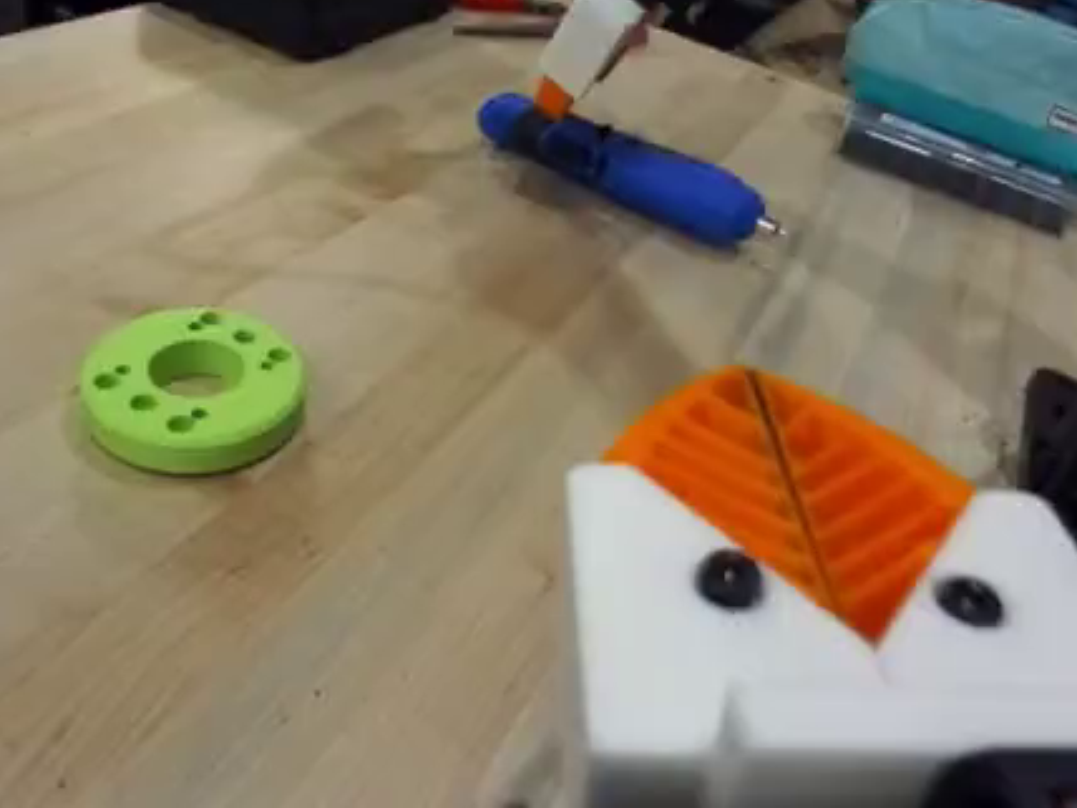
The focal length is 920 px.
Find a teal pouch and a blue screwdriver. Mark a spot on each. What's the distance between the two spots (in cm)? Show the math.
Teal pouch: at (967, 64), depth ≈ 75.2 cm
Blue screwdriver: at (675, 190), depth ≈ 58.0 cm
Gap in the image plane ≈ 30.0 cm
Depth gap = 75.2 - 58.0 = 17.2 cm
Distance = sqrt(gap in the image plane^2 + depth gap^2) = sqrt(30.0^2 + 17.2^2) = 34.6 cm
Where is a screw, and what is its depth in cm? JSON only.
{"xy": [725, 577], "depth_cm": 11.0}
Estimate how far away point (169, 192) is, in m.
0.52
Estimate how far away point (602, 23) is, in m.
0.52
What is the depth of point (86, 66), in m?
0.62
